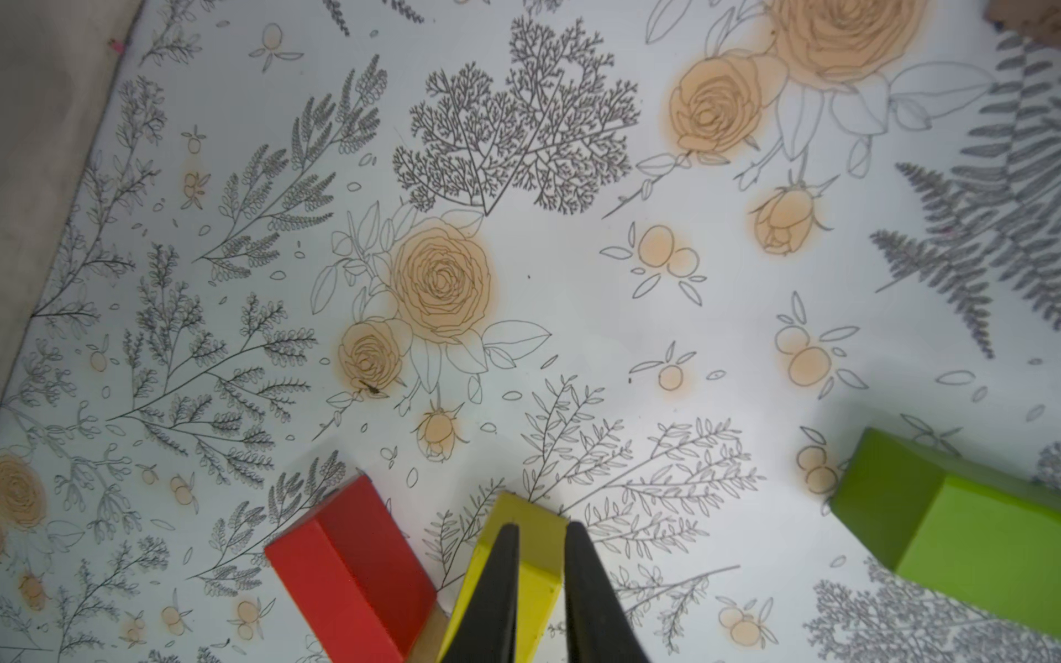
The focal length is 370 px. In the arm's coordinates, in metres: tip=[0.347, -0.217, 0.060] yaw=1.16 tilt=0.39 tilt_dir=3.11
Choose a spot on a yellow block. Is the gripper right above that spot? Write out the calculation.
Yellow block: pixel (539, 568)
Where the gripper would land: (555, 457)
Gap right in the picture ~ -0.002 m
Gap up in the picture ~ -0.023 m
Picture right, in the arm's axes = (cos(yaw), sin(yaw)) = (cos(1.16), sin(1.16)) = (0.399, 0.917)
Picture up, in the arm's axes = (-sin(yaw), cos(yaw)) = (-0.917, 0.399)
Move = gap right * picture right + gap up * picture up = -0.002 * (0.399, 0.917) + (-0.023) * (-0.917, 0.399) = (0.020, -0.011) m
Goal = tip + move = (0.347, -0.217) + (0.020, -0.011) = (0.367, -0.228) m
Distance to move = sqrt(0.020**2 + (-0.011)**2) = 0.023 m
Lined up (within 0.02 m)? 0.023 >= 0.02, so no
